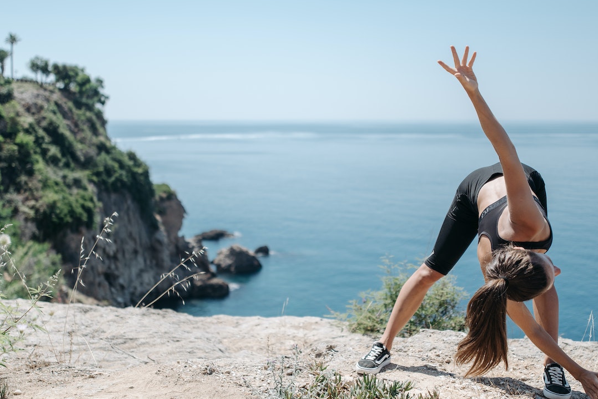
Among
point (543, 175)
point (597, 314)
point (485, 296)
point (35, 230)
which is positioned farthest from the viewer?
point (543, 175)

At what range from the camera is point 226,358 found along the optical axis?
4432mm

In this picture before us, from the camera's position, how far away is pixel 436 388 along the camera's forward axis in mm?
3446

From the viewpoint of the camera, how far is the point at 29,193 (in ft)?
82.9

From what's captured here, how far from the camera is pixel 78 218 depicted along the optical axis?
2645cm

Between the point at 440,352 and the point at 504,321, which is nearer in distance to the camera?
the point at 504,321

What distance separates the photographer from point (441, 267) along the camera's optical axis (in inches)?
144

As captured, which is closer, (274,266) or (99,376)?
(99,376)

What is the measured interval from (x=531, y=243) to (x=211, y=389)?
7.97ft

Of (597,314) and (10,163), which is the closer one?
(597,314)

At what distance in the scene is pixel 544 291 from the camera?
2.78 m

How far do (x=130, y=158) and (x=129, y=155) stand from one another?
0.28 metres

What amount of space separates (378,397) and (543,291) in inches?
50.2

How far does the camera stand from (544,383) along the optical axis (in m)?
3.30

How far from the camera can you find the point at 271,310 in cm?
3684

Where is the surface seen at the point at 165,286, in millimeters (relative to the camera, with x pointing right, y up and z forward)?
(-10483, -6850, 37267)

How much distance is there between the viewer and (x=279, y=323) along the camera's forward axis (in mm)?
6450

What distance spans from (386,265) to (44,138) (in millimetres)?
29385

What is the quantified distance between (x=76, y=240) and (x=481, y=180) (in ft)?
87.0

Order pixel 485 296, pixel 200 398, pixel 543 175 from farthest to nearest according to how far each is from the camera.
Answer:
pixel 543 175
pixel 200 398
pixel 485 296

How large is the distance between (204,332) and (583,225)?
1472 cm

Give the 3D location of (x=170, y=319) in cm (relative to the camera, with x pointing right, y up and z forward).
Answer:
(-170, -158, 625)

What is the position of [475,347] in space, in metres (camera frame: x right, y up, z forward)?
(1.10, -0.92, 2.92)
